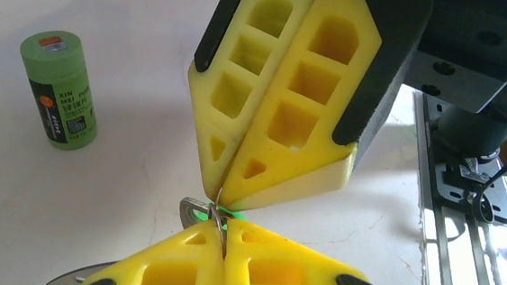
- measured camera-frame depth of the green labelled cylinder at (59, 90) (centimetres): 30.5
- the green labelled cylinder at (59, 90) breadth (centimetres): 4.8
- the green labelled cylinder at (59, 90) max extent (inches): 4.5
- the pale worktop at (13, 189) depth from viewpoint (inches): 12.3
